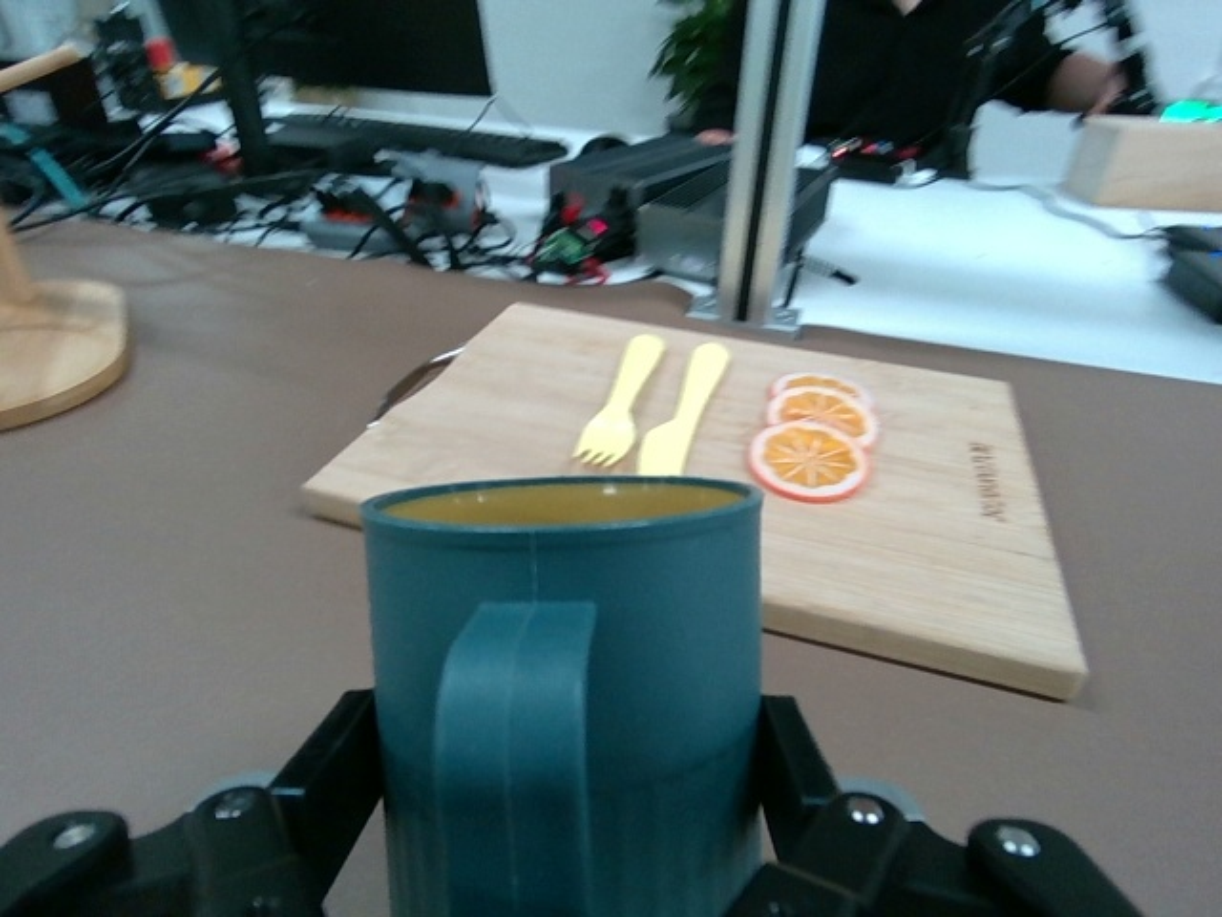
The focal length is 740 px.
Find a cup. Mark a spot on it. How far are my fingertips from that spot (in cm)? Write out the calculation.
Where the fingertips would meet: at (570, 746), depth ≈ 16.4 cm
Cup: at (566, 621), depth ≈ 10.6 cm
Ahead = object depth - fingertip depth = 10.6 - 16.4 = -5.8 cm
Right of the fingertips ≈ 0.3 cm
Down from the fingertips ≈ -4.0 cm
Straight-line distance = sqrt(ahead^2 + right^2 + down^2) = sqrt((-5.8)^2 + 0.3^2 + (-4.0)^2) = 7.1 cm
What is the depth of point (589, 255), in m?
0.656
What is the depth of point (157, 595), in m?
0.297
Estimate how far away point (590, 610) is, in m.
0.108
